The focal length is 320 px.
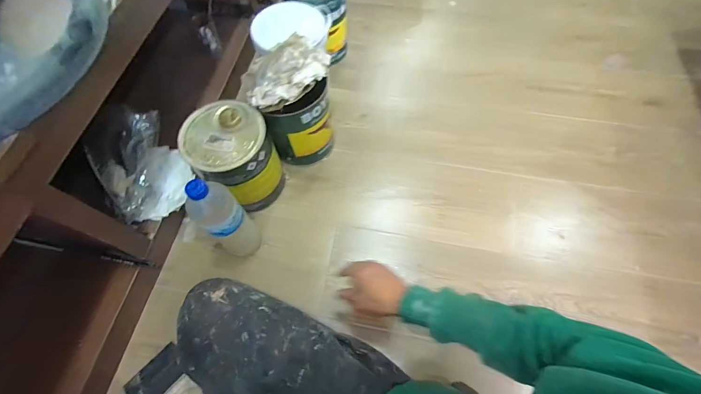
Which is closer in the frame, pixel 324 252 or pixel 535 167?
pixel 324 252

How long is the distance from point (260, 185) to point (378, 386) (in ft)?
1.495

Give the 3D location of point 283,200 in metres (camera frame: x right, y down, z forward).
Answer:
(-0.161, 0.008, 0.776)

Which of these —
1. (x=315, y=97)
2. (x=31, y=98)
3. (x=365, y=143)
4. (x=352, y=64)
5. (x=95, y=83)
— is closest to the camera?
(x=31, y=98)

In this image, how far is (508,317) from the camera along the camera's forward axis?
38.5 centimetres

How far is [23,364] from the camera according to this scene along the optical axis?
48.9 cm

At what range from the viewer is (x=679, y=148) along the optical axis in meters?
0.749

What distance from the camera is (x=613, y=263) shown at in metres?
0.724

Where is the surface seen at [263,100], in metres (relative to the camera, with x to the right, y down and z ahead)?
(-0.167, -0.187, 0.620)

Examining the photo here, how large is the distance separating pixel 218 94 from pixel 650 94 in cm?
121.5

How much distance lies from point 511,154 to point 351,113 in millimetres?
444

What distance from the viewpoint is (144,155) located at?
0.680 meters

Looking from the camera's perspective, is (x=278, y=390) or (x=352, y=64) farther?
(x=352, y=64)

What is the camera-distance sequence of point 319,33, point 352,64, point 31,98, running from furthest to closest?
point 352,64 > point 319,33 > point 31,98

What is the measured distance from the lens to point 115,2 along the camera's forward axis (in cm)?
47.4

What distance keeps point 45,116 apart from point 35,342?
1.200ft

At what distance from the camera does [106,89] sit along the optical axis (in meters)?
0.481

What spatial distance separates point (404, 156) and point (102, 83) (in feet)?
2.136

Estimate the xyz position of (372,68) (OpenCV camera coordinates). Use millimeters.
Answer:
(65, -377, 947)

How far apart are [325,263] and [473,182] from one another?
0.452 m

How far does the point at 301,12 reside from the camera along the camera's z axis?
75.4 centimetres

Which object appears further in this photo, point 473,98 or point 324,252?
point 473,98

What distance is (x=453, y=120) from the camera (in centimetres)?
88.0
